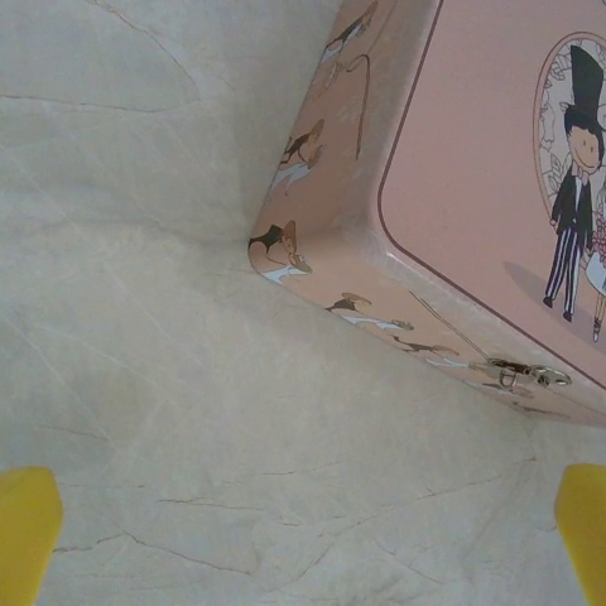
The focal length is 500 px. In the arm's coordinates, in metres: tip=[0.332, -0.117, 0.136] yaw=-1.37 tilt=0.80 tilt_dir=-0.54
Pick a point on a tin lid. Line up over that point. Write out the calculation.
Tin lid: at (547, 183)
Where the gripper would land: (130, 425)
Offset right in the image ≈ 0.135 m
Offset up in the image ≈ 0.094 m
Image right, in the arm's axes = (cos(yaw), sin(yaw)) = (cos(-1.37), sin(-1.37)) = (0.199, -0.980)
Image up, in the arm's axes = (-sin(yaw), cos(yaw)) = (0.980, 0.199)
Move = offset right × image right + offset up × image up = 0.135 × (0.199, -0.980) + 0.094 × (0.980, 0.199) = (0.119, -0.114) m
Target = tip + move = (0.332, -0.117) + (0.119, -0.114) = (0.451, -0.231) m
Distance to move = √(0.119² + (-0.114)²) = 0.165 m
Lined up before moving (within 0.02 m)? 0.165 ≥ 0.02, so no
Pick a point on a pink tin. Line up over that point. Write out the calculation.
Pink tin: at (491, 190)
Where the gripper would land: (130, 425)
Offset right in the image ≈ 0.100 m
Offset up in the image ≈ 0.085 m
Image right, in the arm's axes = (cos(yaw), sin(yaw)) = (cos(-1.37), sin(-1.37)) = (0.199, -0.980)
Image up, in the arm's axes = (-sin(yaw), cos(yaw)) = (0.980, 0.199)
Move = offset right × image right + offset up × image up = 0.100 × (0.199, -0.980) + 0.085 × (0.980, 0.199) = (0.103, -0.081) m
Target = tip + move = (0.332, -0.117) + (0.103, -0.081) = (0.435, -0.198) m
Distance to move = √(0.103² + (-0.081)²) = 0.131 m
Lined up before moving (within 0.02 m)? 0.131 ≥ 0.02, so no
